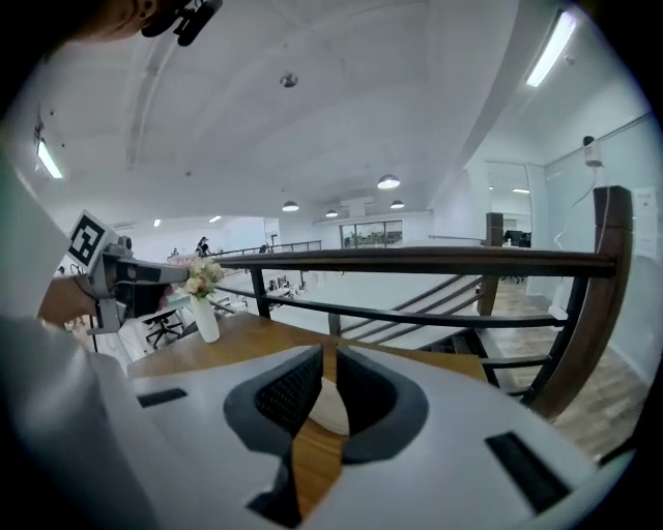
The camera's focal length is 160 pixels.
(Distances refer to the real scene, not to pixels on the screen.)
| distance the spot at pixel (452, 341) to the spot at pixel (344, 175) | 5.12 m. |
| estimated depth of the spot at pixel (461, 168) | 1.89 m. |
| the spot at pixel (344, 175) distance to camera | 4.67 m. |
